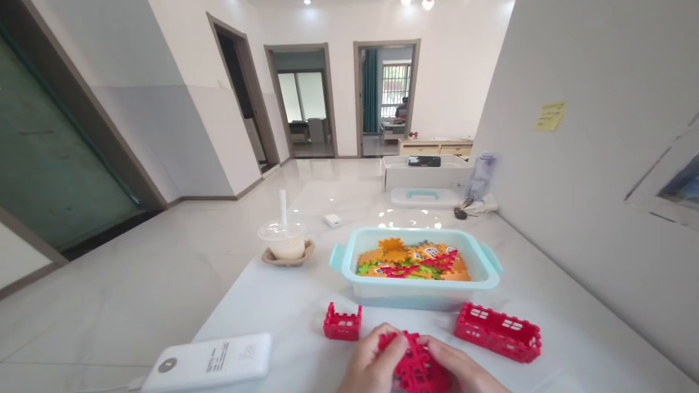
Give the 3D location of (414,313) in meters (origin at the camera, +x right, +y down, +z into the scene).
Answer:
(0.114, 0.270, 0.379)

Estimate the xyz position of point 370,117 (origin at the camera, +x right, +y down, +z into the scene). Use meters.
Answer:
(0.592, -2.860, 6.736)

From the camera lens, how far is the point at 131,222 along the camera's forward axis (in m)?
2.638

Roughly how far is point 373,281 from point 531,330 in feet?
0.808

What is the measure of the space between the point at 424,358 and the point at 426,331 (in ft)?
0.369

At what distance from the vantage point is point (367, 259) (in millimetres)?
465

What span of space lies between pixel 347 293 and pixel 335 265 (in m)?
0.109

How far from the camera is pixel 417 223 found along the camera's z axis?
3.793 metres

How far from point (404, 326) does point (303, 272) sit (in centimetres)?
25.1

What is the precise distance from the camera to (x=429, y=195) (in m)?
0.898

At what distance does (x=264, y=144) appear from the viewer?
4080 mm

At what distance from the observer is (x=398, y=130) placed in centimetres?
504.6

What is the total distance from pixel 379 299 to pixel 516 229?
50.4cm

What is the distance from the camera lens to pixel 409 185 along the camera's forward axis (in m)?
0.986

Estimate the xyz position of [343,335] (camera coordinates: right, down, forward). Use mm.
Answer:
(-9, 279, 330)

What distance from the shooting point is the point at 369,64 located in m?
6.257

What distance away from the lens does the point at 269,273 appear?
504 mm
